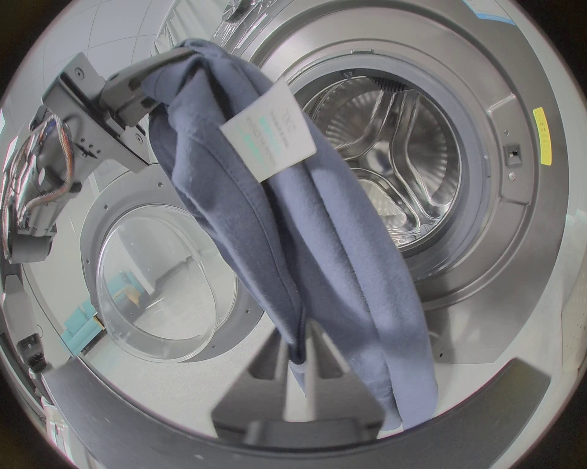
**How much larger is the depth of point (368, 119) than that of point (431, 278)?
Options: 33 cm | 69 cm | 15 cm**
15 cm

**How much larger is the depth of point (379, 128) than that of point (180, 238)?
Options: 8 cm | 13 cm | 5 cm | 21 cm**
8 cm

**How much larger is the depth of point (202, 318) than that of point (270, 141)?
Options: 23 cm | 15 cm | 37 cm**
23 cm

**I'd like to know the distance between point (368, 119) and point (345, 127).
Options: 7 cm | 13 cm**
7 cm

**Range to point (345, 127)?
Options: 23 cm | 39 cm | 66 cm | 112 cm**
39 cm

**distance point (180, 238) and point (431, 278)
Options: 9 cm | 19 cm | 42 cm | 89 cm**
42 cm

